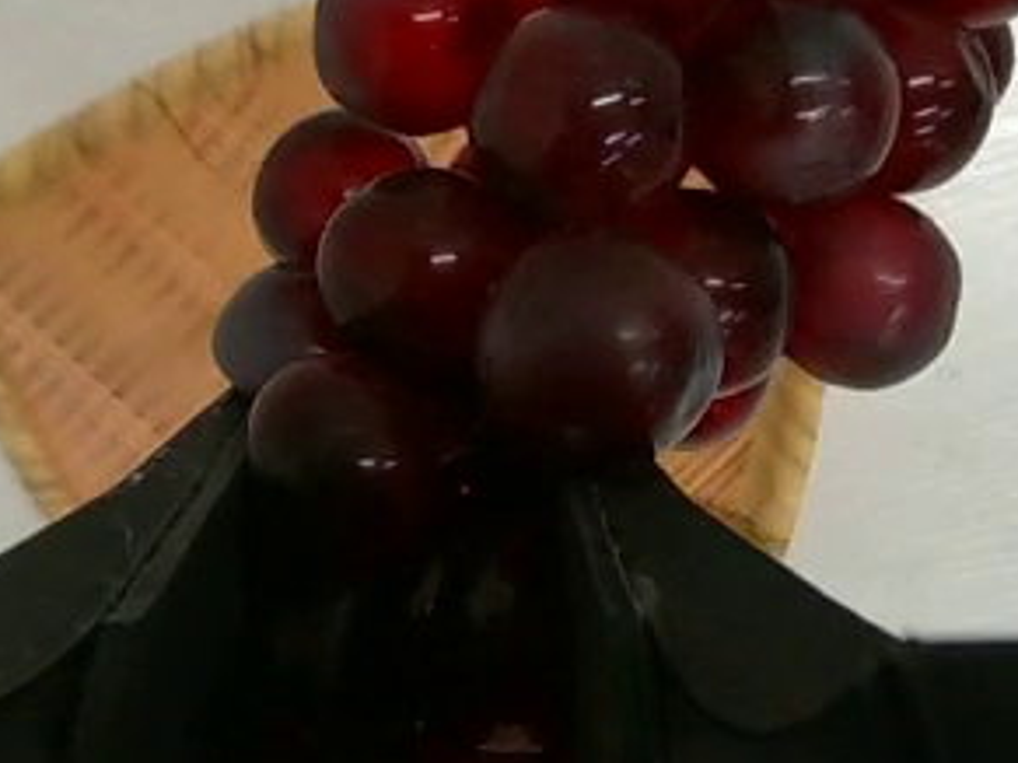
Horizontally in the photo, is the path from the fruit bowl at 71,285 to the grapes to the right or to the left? Right
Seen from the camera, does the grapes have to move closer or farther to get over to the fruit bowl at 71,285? Farther
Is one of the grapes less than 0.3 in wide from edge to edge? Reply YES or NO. NO
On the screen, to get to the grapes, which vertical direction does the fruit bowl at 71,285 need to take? Up
